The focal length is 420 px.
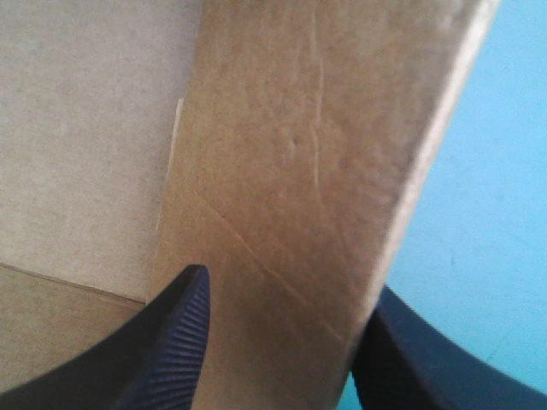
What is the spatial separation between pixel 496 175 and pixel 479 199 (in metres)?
0.01

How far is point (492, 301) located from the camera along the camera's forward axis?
0.717 ft

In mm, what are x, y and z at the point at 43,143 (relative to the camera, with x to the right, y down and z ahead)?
(-114, -21, 212)

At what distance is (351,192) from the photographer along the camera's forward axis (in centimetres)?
9.4

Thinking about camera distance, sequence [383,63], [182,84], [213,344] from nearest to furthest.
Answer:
[383,63] < [213,344] < [182,84]

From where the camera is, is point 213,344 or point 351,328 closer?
point 351,328

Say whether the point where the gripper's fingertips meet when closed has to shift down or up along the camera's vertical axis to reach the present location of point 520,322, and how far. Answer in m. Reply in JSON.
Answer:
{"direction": "down", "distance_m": 0.038}

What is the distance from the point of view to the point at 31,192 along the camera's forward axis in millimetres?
215

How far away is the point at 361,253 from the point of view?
9.3cm

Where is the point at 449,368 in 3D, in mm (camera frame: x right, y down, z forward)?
(30, 31, 72)

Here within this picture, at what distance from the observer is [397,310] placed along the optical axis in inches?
3.69

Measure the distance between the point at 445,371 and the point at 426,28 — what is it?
62 mm

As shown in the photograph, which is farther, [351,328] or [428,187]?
[428,187]

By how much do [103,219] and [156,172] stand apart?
1.43 inches

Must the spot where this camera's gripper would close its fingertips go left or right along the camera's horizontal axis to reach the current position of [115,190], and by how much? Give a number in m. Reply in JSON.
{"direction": "left", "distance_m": 0.080}

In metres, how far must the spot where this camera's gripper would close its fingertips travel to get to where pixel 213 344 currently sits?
0.04

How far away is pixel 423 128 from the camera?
0.08 m

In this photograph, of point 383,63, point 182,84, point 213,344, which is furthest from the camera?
point 182,84

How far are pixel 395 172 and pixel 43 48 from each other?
19.2cm

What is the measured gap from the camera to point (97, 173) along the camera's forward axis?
8.34 inches

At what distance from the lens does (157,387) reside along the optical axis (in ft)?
0.24

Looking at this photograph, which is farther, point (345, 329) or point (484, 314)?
point (484, 314)

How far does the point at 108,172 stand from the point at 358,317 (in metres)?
0.16

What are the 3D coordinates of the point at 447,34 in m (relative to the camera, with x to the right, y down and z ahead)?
(0.032, -0.028, 0.079)

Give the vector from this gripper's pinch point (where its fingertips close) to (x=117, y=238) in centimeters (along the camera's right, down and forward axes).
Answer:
(-8.0, -0.5, 9.3)

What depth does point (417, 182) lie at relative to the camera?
8.5 cm
